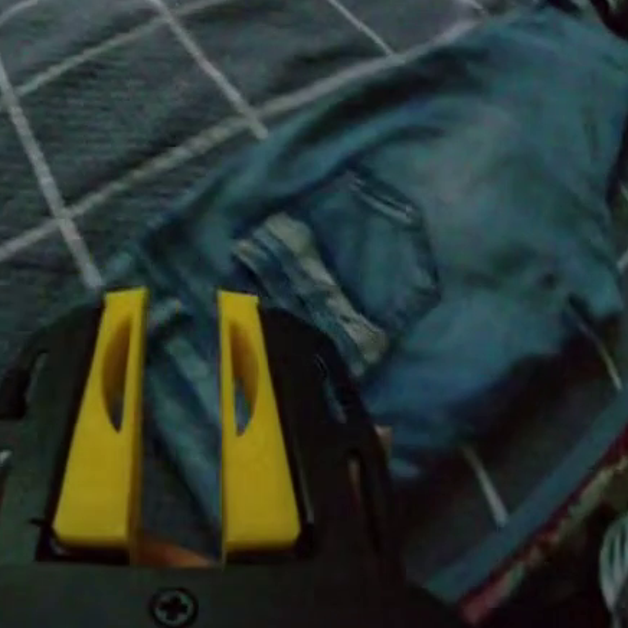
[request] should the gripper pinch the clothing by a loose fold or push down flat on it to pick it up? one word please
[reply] pinch
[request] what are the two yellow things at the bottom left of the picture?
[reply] they're the yellow fingers of the gripper.
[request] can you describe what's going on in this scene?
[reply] a blue denim garment with a pocket is lying on a dark grey cloth with a pale grid pattern. a black gripper with yellow fingers is reaching in from the bottom, and the lighting is pretty dim.
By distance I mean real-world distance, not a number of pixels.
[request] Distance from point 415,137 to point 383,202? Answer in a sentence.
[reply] The estimated distance from point 415,137 to point 383,202 is 4.6 inches.
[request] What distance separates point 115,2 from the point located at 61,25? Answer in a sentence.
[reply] A string stretched from point 115,2 to the point located at 61,25 would measure 3.6 inches.
